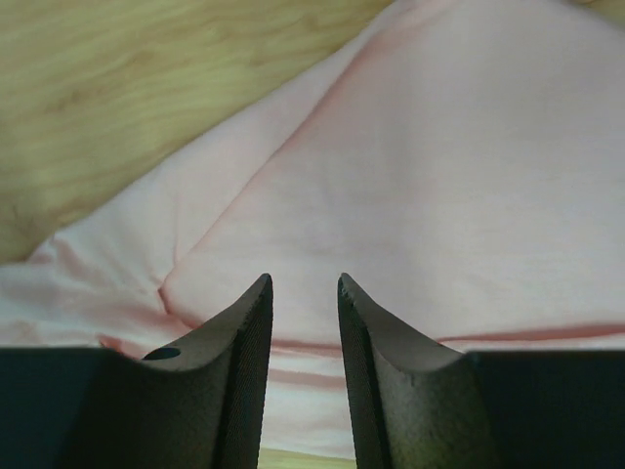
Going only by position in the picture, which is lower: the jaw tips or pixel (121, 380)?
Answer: pixel (121, 380)
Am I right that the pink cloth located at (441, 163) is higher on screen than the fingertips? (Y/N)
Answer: Y
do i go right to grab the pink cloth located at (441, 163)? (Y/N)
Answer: Y
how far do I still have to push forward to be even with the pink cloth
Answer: ~8.6 centimeters
